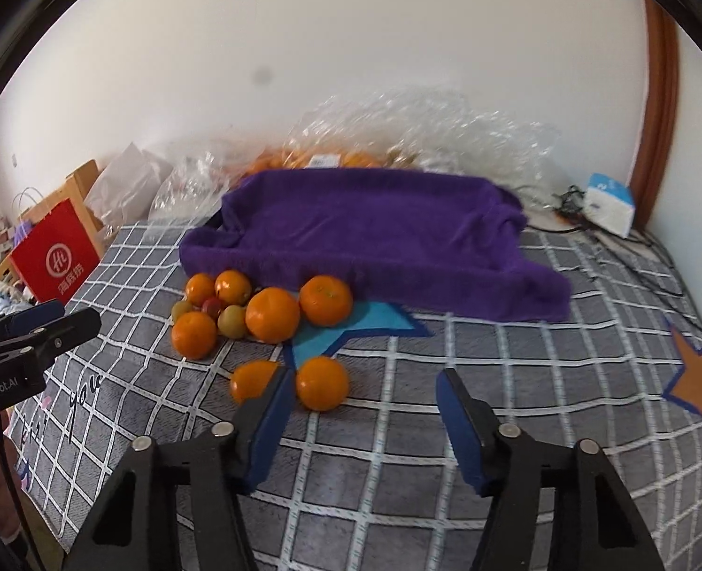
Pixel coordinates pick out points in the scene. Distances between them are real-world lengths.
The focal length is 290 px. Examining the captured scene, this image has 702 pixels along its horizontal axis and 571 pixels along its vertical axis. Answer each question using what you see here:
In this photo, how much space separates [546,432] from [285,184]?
1.358 ft

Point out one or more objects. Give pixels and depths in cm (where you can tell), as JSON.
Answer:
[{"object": "small red fruit", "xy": [212, 305], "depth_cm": 22.8}, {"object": "blue-white box", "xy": [611, 204]}, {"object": "purple towel-lined tray", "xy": [369, 232], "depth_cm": 30.8}]

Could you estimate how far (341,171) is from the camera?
38.1cm

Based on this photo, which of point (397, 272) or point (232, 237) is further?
point (232, 237)

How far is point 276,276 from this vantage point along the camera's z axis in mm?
246

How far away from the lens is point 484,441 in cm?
6.4

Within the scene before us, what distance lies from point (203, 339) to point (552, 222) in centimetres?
43.3

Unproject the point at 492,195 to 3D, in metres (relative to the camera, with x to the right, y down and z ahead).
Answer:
(0.171, -0.112, 0.312)

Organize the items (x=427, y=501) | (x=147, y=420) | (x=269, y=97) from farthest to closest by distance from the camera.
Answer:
(x=269, y=97) > (x=147, y=420) > (x=427, y=501)

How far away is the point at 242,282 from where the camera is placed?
0.241 meters

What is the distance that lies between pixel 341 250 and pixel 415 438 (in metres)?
0.191

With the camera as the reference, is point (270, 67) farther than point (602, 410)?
Yes

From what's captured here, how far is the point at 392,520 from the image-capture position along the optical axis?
0.114 metres

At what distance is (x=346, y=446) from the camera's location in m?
0.152

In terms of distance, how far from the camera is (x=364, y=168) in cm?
37.4

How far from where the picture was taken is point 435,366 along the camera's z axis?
0.190 metres

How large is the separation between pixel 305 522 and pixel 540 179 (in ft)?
1.670

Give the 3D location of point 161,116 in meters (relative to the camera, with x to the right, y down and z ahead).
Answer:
(-0.472, -0.422, 0.512)
